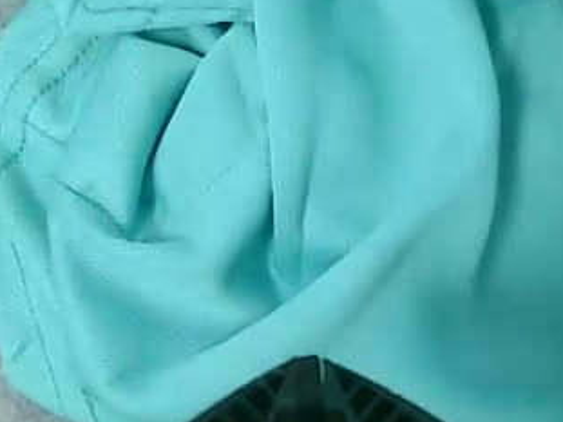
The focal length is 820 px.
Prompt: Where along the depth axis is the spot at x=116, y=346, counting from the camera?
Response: approx. 16.7 centimetres

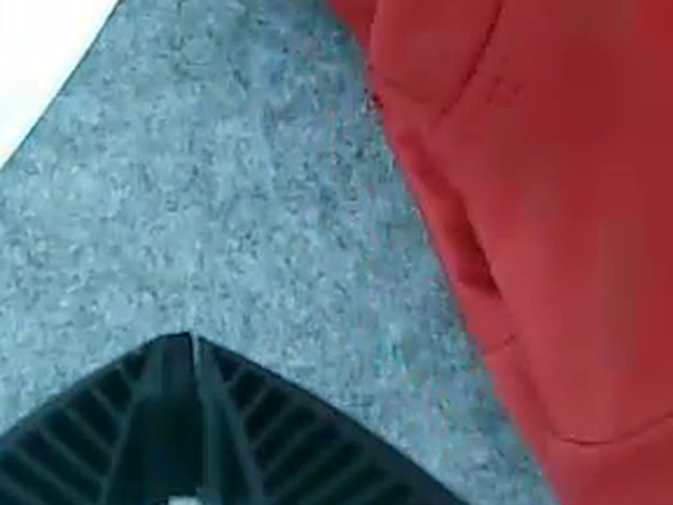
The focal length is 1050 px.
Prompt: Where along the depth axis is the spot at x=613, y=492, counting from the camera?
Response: approx. 19.9 centimetres

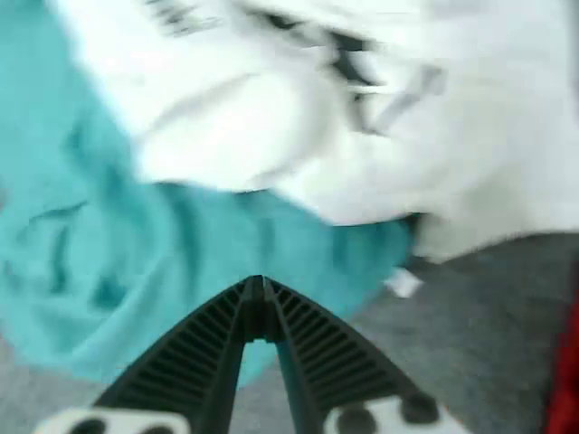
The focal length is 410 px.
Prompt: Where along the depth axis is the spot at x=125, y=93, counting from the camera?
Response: approx. 17.0 centimetres

